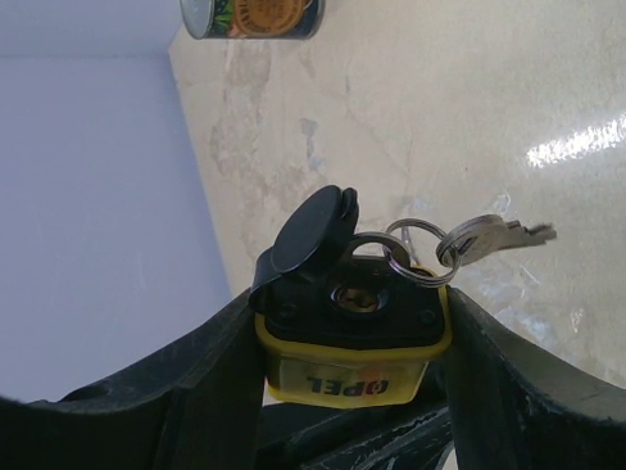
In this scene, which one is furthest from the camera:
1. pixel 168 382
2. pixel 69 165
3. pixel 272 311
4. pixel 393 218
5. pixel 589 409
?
pixel 69 165

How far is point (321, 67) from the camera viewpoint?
0.48m

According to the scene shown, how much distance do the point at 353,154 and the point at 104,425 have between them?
1.416 ft

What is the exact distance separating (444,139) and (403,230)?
3.55 inches

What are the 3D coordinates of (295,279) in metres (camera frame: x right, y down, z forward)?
(-0.004, 0.011, 0.130)

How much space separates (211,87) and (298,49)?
0.803 feet

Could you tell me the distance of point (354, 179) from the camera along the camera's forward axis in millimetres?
477

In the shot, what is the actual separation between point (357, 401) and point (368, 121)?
338mm

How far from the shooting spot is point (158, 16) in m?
0.73

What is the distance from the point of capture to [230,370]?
3.96 inches

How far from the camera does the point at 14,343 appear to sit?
71.2cm

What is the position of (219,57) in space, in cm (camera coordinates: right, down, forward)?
(-12.0, -23.2, 67.3)

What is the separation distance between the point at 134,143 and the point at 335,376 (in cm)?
76.7

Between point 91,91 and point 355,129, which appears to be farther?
point 91,91

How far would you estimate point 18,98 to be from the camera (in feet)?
2.49

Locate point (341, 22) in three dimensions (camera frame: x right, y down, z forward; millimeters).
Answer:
(26, -187, 445)

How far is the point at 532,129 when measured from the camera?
305 millimetres

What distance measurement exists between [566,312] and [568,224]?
0.193ft

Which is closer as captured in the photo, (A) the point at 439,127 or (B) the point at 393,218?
(A) the point at 439,127

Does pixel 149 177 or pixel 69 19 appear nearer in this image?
pixel 69 19

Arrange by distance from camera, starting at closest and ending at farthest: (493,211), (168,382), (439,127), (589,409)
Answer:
(589,409)
(168,382)
(493,211)
(439,127)

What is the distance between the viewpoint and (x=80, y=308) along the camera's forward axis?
0.75 metres

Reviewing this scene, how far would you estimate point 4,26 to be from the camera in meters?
0.68
